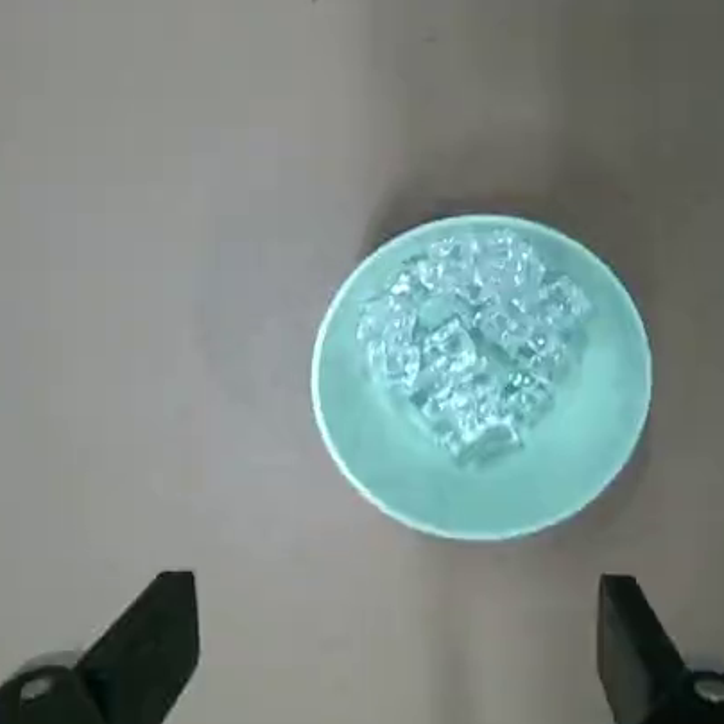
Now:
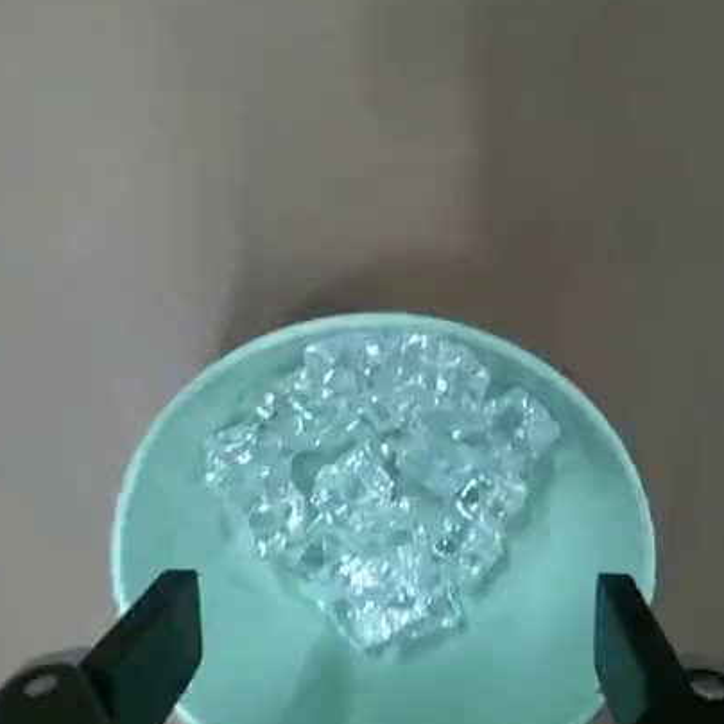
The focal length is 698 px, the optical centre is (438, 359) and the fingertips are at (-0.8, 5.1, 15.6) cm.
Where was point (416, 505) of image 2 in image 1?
[493, 358]
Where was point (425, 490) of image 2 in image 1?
[499, 347]
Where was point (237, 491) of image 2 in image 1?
[376, 345]
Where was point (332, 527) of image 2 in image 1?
[436, 373]
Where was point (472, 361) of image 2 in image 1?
[535, 255]
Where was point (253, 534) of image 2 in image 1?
[384, 376]
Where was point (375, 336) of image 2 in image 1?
[474, 235]
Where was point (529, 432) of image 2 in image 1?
[571, 307]
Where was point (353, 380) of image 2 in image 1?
[457, 267]
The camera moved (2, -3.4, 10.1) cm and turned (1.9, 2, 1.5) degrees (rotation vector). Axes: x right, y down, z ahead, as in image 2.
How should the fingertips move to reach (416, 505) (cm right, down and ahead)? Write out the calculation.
Same point in image 1: (493, 358)
Lens distortion: small
Corrected for the turn = (493, 358) rotated by (-1.9, -2, -1.5) degrees = (469, 380)
Disparity in y = 380 - 505 = -125 px
Pixels from centre = 380 - 359 = 21 px
Depth = (focal length · move down - pixels from centre · move ahead) / disparity = (698 · (-3.4) - 21 · 10.1) / (-125) = (-2373.2 - 212.1) / (-125) = -2585.3 / (-125) = 20.7 cm
Right of the camera = (x - centre x) · depth / focal length = (416 - 438) · 20.7 / 698 = -0.7 cm
Down from the camera = (y - centre y) · depth / focal length = (505 - 359) · 20.7 / 698 = 4.3 cm
From the fingertips = (right, down, depth) - fingertips = (-0.7, 4.3, 20.7) - (-0.8, 5.1, 15.6) = (0.1, -0.8, 5.1) cm
Between the fingers? no
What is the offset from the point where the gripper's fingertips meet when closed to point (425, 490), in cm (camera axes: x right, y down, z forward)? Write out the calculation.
Same point in image 1: (499, 347)
Lens distortion: small
Corrected for the turn = (499, 347) rotated by (-1.9, -2, -1.5) degrees = (474, 369)
Disparity in y = 369 - 490 = -121 px
Pixels from centre = 369 - 359 = 10 px
Depth = (focal length · move down - pixels from centre · move ahead) / disparity = (698 · (-3.4) - 10 · 10.1) / (-121) = (-2373.2 - 101) / (-121) = -2474.2 / (-121) = 20.4 cm
Right of the camera = (x - centre x) · depth / focal length = (425 - 438) · 20.4 / 698 = -0.4 cm
Down from the camera = (y - centre y) · depth / focal length = (490 - 359) · 20.4 / 698 = 3.8 cm
From the fingertips = (right, down, depth) - fingertips = (-0.4, 3.8, 20.4) - (-0.8, 5.1, 15.6) = (0.4, -1.3, 4.8) cm
Between the fingers? no
